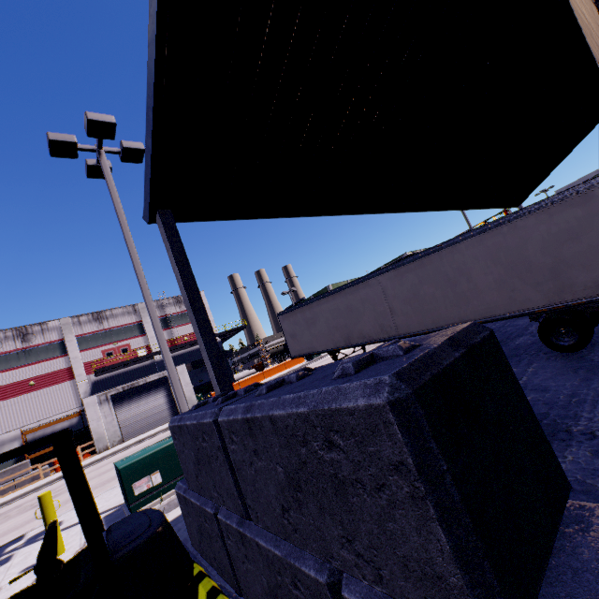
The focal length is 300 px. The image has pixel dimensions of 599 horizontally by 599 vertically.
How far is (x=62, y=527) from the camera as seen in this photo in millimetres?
7691

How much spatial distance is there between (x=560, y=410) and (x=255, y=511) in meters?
6.09

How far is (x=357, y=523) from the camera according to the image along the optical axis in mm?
1396

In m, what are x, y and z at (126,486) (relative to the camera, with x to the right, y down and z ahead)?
(-3.65, 3.95, 6.33)

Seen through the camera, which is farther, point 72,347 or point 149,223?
point 72,347

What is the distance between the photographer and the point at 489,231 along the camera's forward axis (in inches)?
344

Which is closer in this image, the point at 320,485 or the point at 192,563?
the point at 320,485

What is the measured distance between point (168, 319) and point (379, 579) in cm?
4294

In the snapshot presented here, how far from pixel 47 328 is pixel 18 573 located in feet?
115

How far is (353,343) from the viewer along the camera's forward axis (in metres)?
13.7

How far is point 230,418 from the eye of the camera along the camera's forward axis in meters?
2.31

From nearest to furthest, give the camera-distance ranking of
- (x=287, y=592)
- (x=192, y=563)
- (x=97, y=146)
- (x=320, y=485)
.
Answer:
(x=320, y=485), (x=287, y=592), (x=192, y=563), (x=97, y=146)

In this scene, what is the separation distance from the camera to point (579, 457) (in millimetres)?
4223

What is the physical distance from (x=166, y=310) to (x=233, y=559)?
135 feet

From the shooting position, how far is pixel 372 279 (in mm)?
12180

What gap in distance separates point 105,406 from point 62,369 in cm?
1011

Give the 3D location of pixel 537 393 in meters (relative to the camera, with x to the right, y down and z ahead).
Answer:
(5.14, 2.03, 6.46)

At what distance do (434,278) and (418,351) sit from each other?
9.71m

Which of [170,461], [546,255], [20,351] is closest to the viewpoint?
[170,461]

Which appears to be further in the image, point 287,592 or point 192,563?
point 192,563

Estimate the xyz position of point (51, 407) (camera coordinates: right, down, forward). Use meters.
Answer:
(-25.54, 11.11, 30.78)

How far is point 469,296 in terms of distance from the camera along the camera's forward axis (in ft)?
31.2

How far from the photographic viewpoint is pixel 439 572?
1.09m
